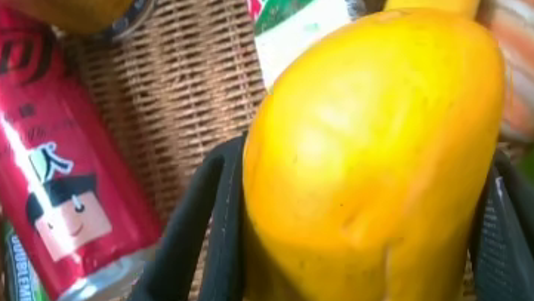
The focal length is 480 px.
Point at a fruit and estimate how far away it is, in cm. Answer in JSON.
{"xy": [366, 202], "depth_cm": 9.7}
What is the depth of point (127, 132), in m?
0.258
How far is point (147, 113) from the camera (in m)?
0.257
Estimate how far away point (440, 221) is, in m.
0.103
